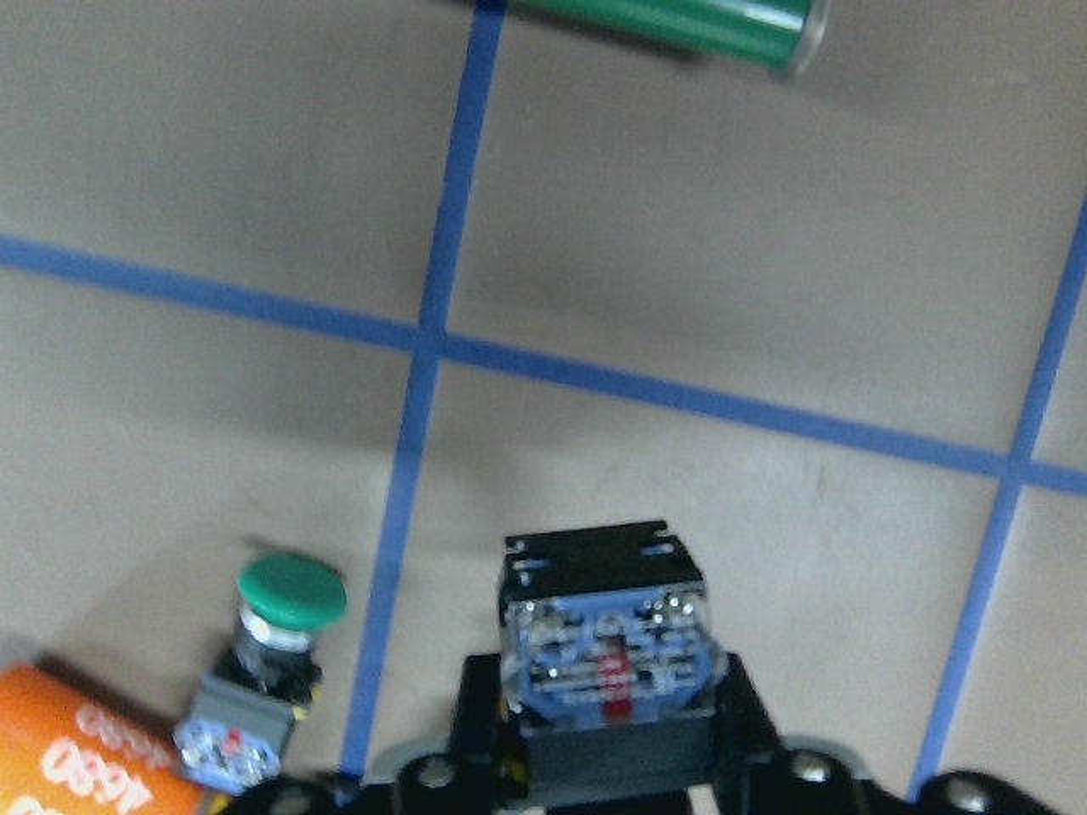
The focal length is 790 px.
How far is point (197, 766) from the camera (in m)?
0.30
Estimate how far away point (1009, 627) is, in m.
0.34
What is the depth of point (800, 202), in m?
0.29
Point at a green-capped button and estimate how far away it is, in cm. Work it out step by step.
Pixel: (292, 590)
Endpoints: (240, 592), (343, 592)
Apparent size = 343 - 240 = 103 px
Real size ≈ 3.8 cm
Distance = focal length × real size / apparent size = 790 × 3.8 / 103 = 29.1 cm
